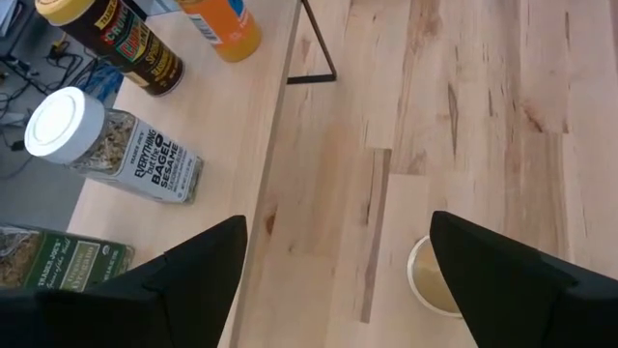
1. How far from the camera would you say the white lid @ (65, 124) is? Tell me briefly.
Roughly 6.7 inches.
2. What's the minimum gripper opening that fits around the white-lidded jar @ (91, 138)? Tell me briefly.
Somewhere near 1.8 inches.
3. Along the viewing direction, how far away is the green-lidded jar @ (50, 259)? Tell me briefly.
Somewhere near 7.9 inches.
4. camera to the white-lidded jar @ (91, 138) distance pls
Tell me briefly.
Close to 6.9 inches.
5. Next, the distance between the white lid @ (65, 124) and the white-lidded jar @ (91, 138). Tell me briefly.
Looks like 0.6 inches.
